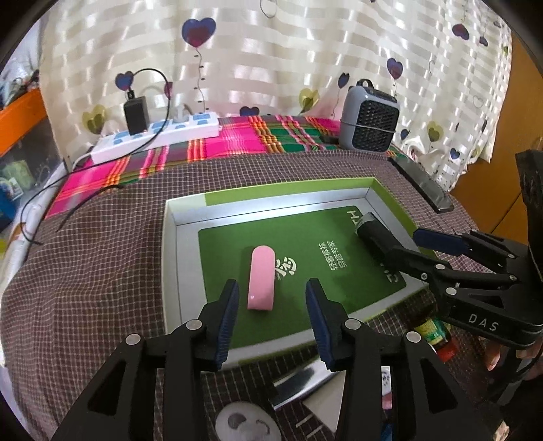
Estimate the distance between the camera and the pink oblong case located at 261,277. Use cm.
14
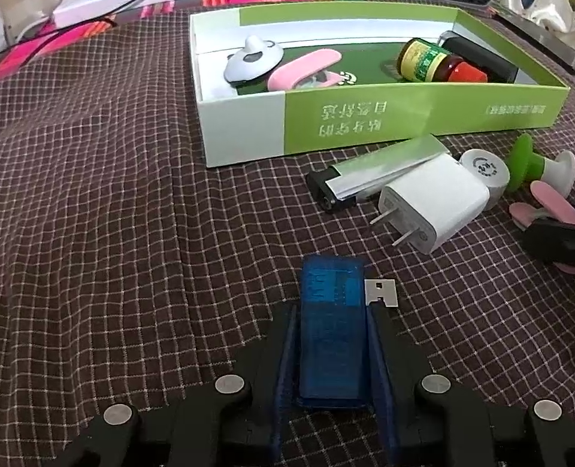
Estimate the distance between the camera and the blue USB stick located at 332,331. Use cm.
11
